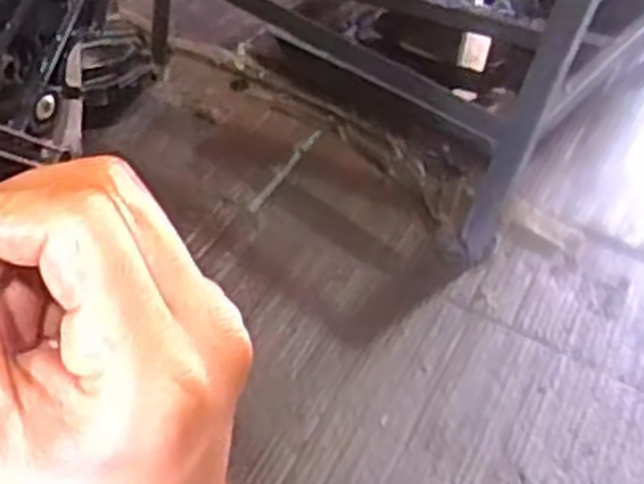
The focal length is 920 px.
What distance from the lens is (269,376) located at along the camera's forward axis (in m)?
0.853

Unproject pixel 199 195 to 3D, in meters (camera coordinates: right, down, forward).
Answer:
(-0.134, -0.051, 1.001)

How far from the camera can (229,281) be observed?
936 mm

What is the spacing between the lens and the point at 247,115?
43.85 inches

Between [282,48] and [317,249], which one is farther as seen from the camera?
[282,48]

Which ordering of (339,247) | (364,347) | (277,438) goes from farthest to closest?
(339,247)
(364,347)
(277,438)

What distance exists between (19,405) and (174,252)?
0.052 metres

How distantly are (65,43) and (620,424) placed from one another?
729 millimetres

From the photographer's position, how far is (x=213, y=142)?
1.070 meters

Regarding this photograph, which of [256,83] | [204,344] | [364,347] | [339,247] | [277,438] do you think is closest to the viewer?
[204,344]

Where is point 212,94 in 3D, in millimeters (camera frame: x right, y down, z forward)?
(-137, -183, 1132)

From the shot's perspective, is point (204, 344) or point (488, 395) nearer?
point (204, 344)

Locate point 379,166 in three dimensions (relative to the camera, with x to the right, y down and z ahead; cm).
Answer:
(6.5, -8.8, 106.9)

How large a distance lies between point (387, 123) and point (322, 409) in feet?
1.325

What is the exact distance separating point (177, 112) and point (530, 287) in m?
0.458

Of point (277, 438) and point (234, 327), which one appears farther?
point (277, 438)

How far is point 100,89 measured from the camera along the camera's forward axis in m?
0.990

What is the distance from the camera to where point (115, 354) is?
21.1 cm

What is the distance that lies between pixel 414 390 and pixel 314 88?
44.4cm

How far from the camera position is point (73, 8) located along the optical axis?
258 mm

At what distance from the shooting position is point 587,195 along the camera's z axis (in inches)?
43.45

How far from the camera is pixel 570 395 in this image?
88.2cm

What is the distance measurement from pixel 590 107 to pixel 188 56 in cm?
52.2
